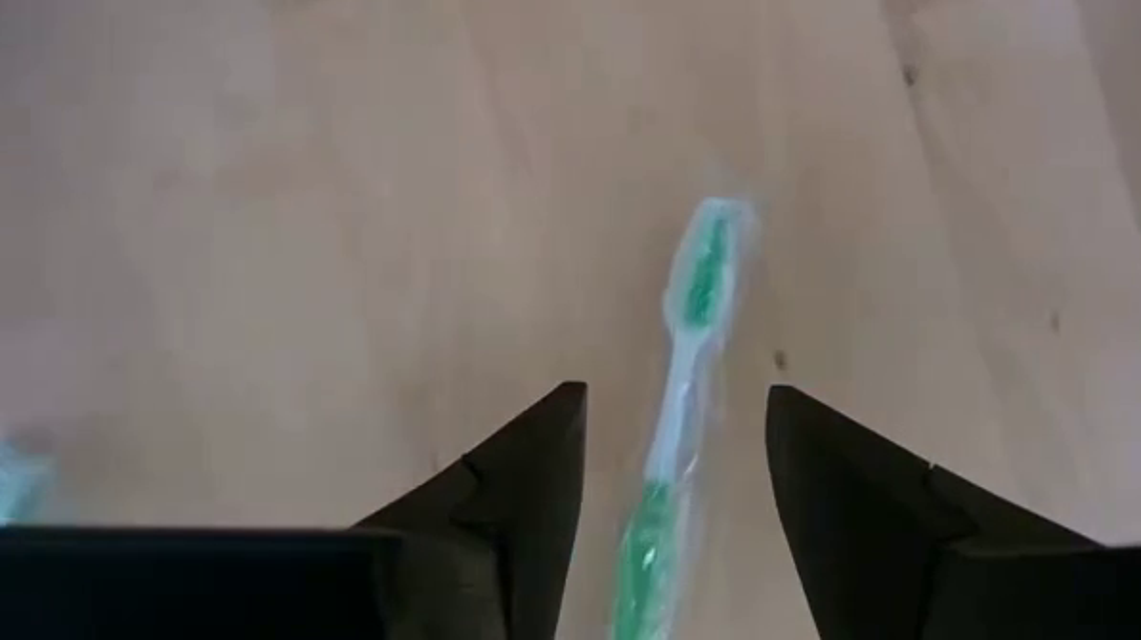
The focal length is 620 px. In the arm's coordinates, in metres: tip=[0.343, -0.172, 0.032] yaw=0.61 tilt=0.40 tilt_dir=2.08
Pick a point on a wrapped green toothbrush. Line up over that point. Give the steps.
Wrapped green toothbrush: pixel (683, 365)
Going straight down, the gripper lands at: (654, 390)
Offset right in the picture ≈ 0.006 m
Offset up in the picture ≈ 0.005 m
Picture right, in the arm's axes = (cos(yaw), sin(yaw)) = (cos(0.61), sin(0.61)) = (0.820, 0.573)
Picture up, in the arm's axes = (-sin(yaw), cos(yaw)) = (-0.573, 0.820)
Move = offset right * picture right + offset up * picture up = 0.006 * (0.820, 0.573) + 0.005 * (-0.573, 0.820) = (0.002, 0.008) m
New position = tip + move = (0.343, -0.172) + (0.002, 0.008) = (0.345, -0.164) m
Distance to move = sqrt(0.002^2 + 0.008^2) = 0.008 m
Lined up already (within 0.02 m)? 0.008 < 0.02, so yes
